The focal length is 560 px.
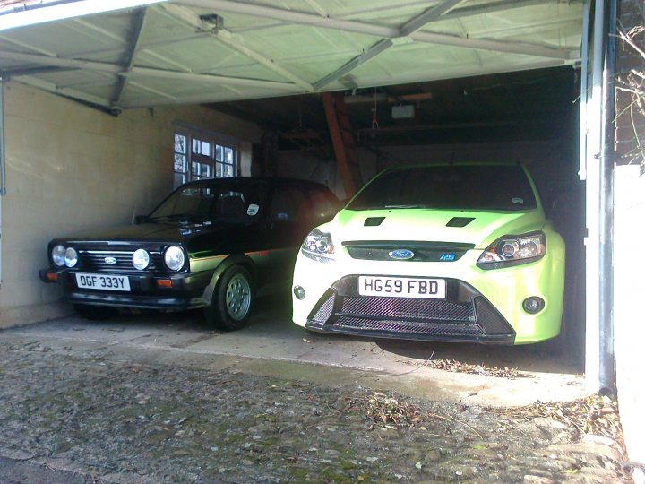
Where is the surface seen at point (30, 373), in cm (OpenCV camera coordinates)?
(-215, 96, 411)

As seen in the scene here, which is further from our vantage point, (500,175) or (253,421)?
(500,175)

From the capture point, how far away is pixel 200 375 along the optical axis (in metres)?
3.97

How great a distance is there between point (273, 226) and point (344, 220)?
1.92 meters

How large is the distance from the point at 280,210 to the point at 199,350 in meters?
2.21

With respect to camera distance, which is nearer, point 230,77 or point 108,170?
point 230,77

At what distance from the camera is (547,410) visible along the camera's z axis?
318 cm

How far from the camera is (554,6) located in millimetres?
4051

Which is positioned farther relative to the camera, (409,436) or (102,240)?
(102,240)

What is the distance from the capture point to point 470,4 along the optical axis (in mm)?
4055

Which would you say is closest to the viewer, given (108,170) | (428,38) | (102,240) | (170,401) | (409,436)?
(409,436)

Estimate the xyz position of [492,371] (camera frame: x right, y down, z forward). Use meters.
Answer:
(1.21, 0.92, 3.97)

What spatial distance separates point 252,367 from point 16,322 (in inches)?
120

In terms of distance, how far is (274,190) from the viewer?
6.45 metres

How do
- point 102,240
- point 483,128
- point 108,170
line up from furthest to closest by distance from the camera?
1. point 483,128
2. point 108,170
3. point 102,240

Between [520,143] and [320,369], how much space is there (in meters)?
8.92

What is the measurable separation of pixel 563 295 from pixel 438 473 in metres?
1.91

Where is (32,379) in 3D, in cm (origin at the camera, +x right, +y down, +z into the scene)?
(-205, 97, 396)

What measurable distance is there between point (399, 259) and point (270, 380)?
3.99ft

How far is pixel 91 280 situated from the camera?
17.8 feet

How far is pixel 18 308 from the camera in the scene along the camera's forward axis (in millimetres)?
5742

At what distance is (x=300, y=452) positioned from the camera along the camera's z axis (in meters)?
2.77

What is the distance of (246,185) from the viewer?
21.2ft
